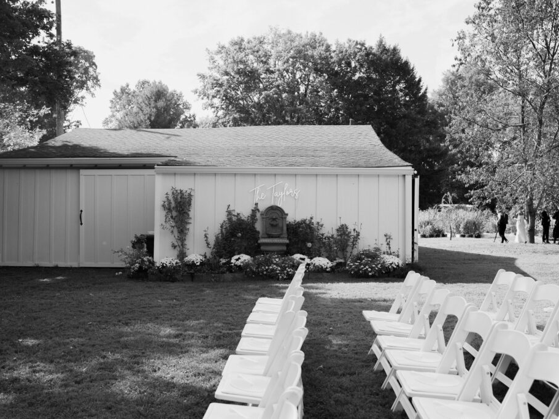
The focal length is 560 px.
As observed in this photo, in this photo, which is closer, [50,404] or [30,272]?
[50,404]

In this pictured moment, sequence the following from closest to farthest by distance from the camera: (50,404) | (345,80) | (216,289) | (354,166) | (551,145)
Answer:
(50,404)
(216,289)
(354,166)
(551,145)
(345,80)

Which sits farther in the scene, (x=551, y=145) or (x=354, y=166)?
(x=551, y=145)

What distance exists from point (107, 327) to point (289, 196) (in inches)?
283

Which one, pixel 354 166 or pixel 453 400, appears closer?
pixel 453 400

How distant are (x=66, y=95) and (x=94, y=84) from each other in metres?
24.3

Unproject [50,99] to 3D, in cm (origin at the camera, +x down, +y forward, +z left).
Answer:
(-314, 1573, 654)

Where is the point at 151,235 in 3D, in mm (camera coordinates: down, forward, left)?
(673, 14122, 3259)

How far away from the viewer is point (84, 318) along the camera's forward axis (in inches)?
306

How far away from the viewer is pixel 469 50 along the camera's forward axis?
843 inches

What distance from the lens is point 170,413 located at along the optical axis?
4.29m

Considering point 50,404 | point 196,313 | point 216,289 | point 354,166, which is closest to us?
point 50,404

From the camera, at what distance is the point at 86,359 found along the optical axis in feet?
18.5

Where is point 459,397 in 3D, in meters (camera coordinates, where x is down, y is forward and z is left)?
(1.15, 3.42, -1.10)

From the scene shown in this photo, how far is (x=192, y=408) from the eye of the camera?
14.4 ft

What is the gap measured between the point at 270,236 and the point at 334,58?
29328 millimetres

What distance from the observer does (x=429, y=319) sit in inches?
318

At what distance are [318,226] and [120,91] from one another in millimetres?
57059

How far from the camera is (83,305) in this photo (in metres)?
8.87

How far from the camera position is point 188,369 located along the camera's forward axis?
5.36 m

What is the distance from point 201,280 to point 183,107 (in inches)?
1998

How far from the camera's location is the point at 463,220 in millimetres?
29079

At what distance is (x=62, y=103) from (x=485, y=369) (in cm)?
1569
